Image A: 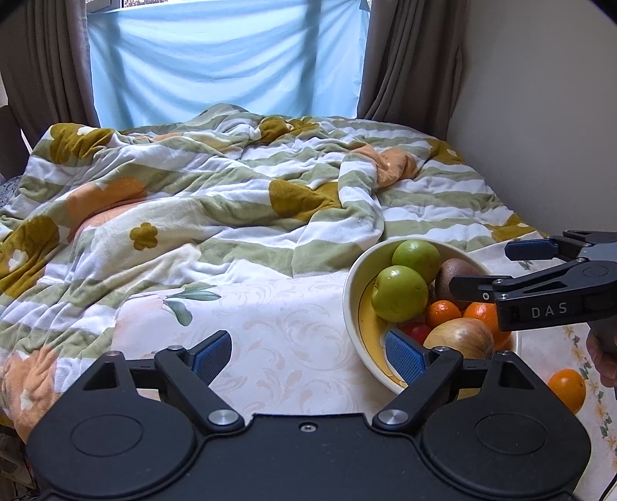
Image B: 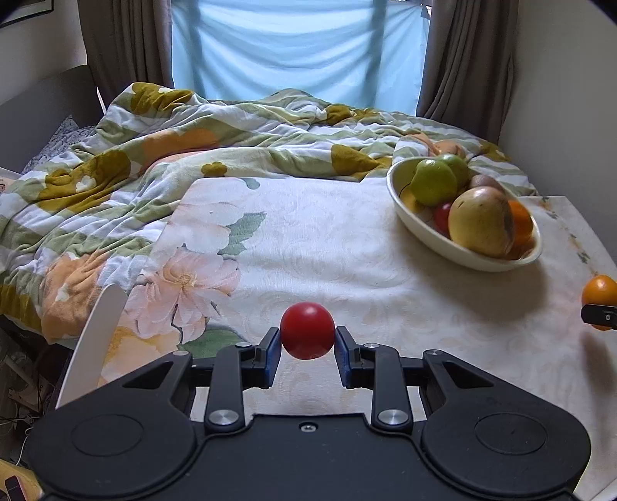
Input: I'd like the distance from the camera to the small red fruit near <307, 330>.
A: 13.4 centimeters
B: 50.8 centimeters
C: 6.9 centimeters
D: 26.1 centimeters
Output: A
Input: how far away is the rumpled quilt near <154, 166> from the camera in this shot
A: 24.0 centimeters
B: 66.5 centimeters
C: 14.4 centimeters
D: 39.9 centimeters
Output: B
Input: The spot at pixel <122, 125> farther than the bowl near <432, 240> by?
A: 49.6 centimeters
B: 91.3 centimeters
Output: A
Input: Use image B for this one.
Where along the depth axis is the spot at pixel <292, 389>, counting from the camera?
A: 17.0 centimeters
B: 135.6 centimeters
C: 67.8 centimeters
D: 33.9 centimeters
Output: A
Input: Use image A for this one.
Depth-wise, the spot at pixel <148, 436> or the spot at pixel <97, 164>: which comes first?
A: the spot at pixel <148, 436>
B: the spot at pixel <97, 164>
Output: A
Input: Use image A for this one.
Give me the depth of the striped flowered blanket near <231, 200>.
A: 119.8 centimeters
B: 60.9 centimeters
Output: B
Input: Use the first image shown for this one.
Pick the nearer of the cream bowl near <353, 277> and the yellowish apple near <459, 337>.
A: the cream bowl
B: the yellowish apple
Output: B
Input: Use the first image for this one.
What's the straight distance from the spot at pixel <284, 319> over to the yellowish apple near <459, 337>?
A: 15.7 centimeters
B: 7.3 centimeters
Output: A
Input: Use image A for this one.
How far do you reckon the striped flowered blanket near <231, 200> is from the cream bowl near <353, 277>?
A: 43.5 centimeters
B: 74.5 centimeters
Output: A
